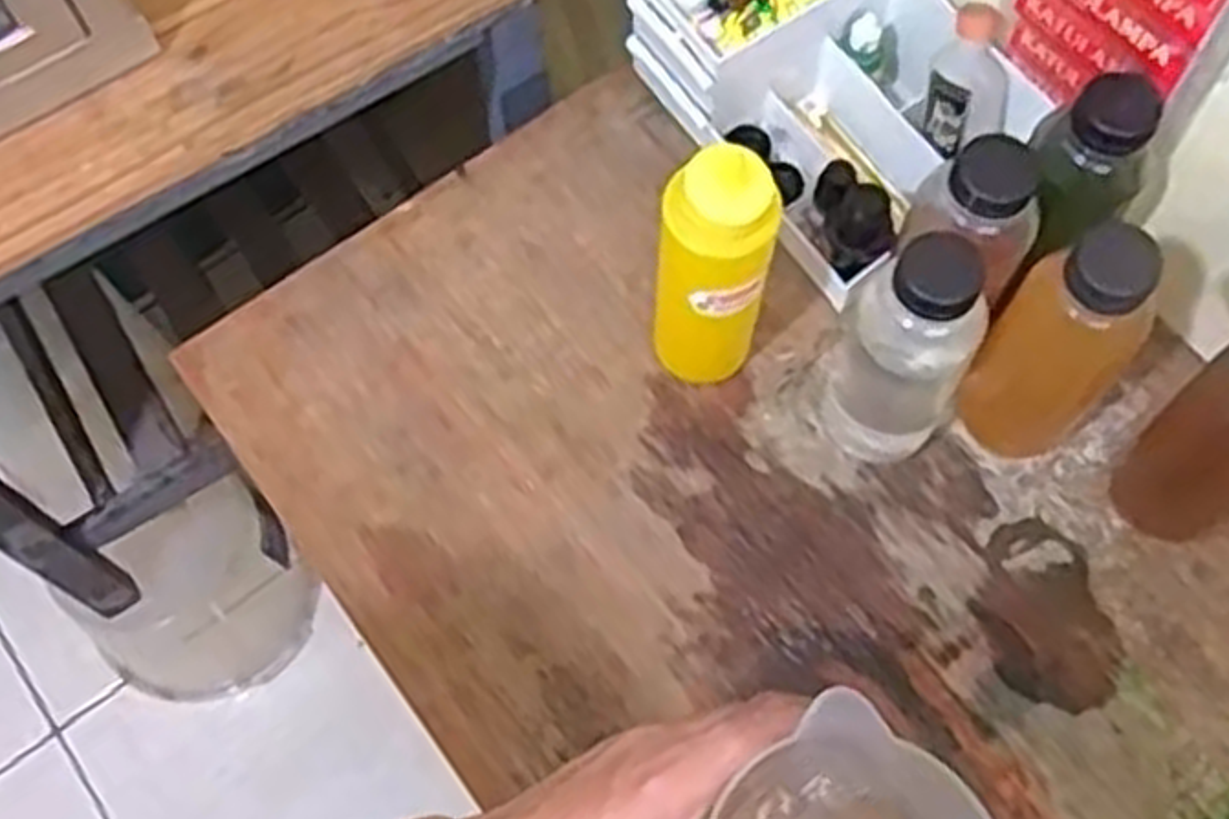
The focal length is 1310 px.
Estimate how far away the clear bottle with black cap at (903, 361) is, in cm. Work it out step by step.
Endpoints: (957, 232), (852, 456)
Actual span ≈ 13.2 cm
Span in the image = √((957 − 852)² + (456 − 232)²) = 247 px
Distance = focal length × actual span ÷ span in the image = 1310 × 13.2 ÷ 247 = 70.0 cm
